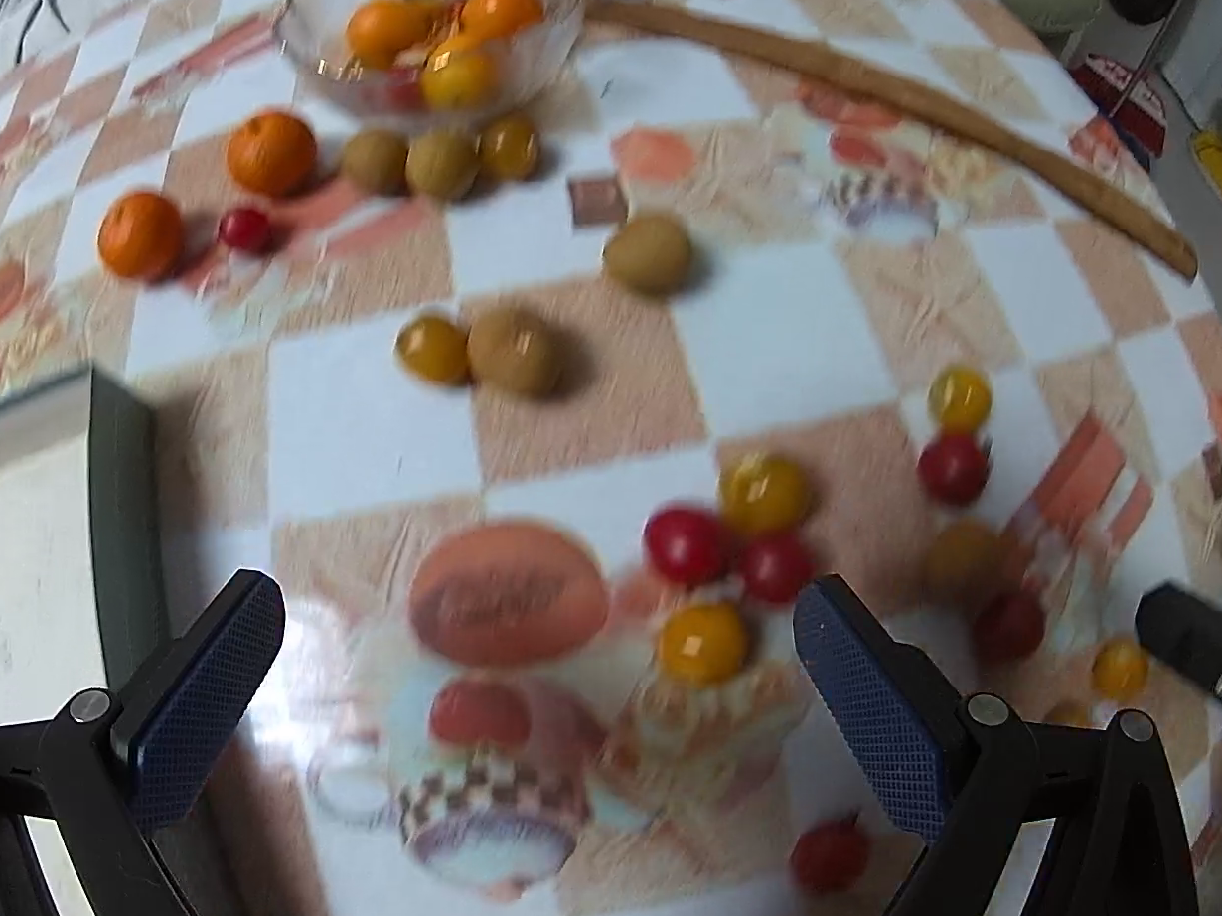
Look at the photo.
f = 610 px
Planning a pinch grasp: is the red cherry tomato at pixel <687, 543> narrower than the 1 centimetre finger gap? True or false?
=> false
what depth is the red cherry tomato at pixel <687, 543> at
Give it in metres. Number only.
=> 0.143
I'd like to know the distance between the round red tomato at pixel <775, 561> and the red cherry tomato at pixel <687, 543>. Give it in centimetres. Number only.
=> 2.4
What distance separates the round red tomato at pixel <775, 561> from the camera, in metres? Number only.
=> 0.141
